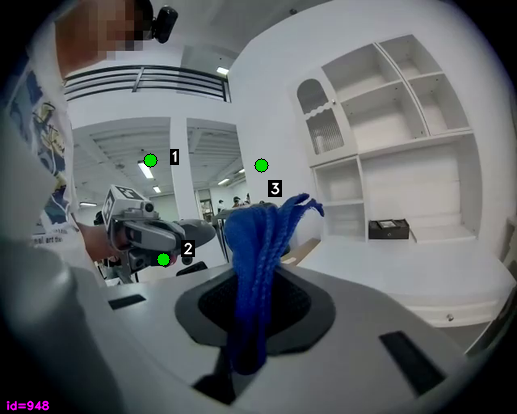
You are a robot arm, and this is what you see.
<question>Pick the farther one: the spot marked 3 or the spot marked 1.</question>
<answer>the spot marked 1</answer>
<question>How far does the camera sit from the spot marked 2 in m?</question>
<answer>0.18 m</answer>
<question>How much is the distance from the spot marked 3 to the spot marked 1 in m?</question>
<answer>2.65 m</answer>
